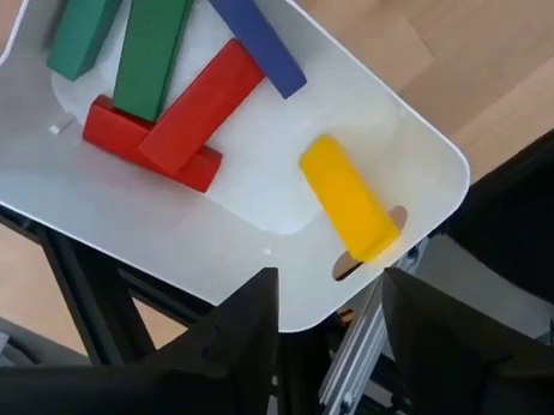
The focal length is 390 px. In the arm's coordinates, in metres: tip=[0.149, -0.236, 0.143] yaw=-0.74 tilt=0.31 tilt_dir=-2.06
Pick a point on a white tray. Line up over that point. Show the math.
White tray: pixel (408, 133)
Where the gripper would land: (288, 100)
Error right in the image ~ 0.069 m
Error up in the image ~ -0.016 m
Image right, in the arm's axes = (cos(yaw), sin(yaw)) = (cos(-0.74), sin(-0.74)) = (0.738, -0.674)
Image up, in the arm's axes = (-sin(yaw), cos(yaw)) = (0.674, 0.738)
Move = error right * image right + error up * image up = 0.069 * (0.738, -0.674) + (-0.016) * (0.674, 0.738) = (0.040, -0.058) m
Target = tip + move = (0.149, -0.236) + (0.040, -0.058) = (0.189, -0.294) m
Distance to move = sqrt(0.040**2 + (-0.058)**2) = 0.070 m
Lined up before the move (within 0.02 m)? 0.070 >= 0.02, so no
